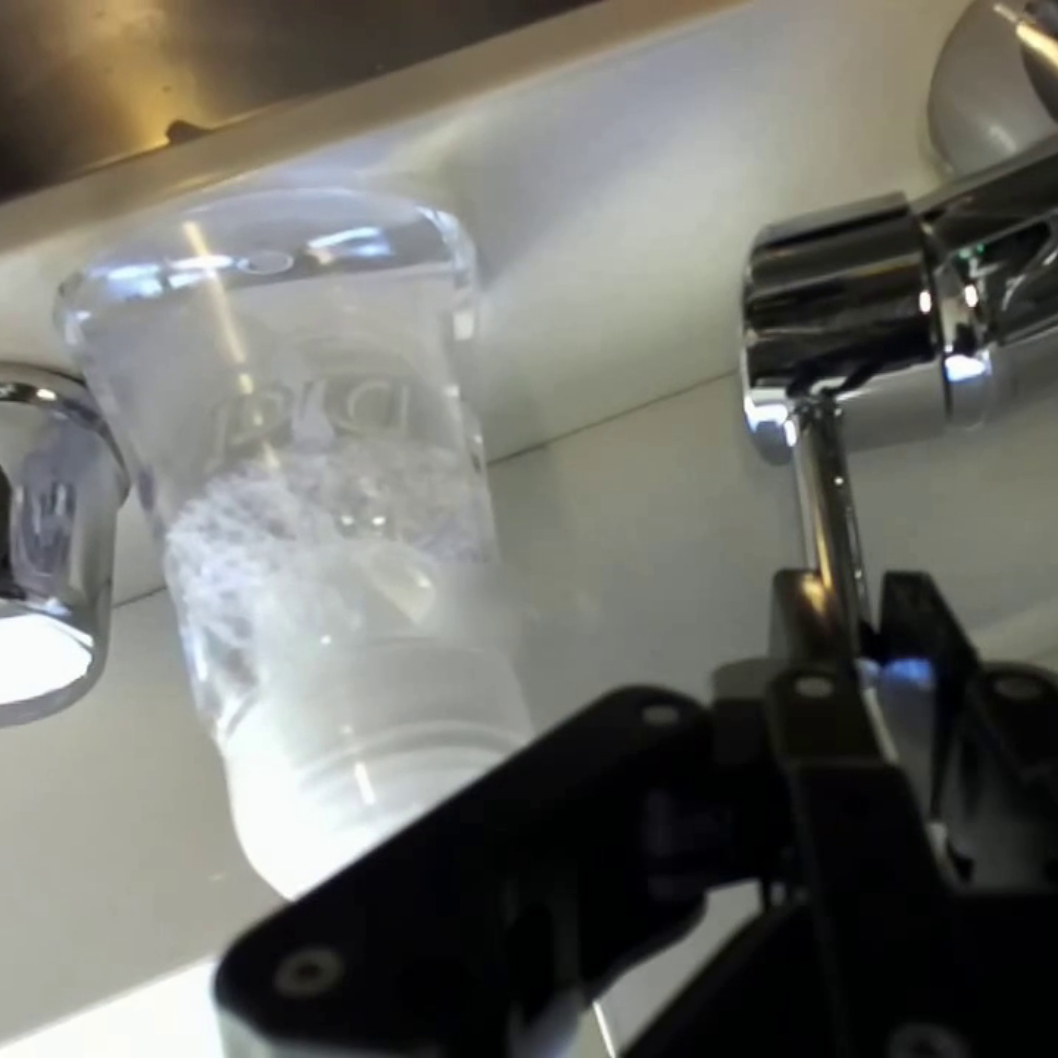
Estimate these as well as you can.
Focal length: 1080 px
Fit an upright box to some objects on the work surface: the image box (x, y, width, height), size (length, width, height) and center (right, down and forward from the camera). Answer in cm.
1. chrome cylindrical cap: [741, 194, 205, 269]; [4.0, 2.8, 8.2]; [5.0, -5.4, 21.3] cm

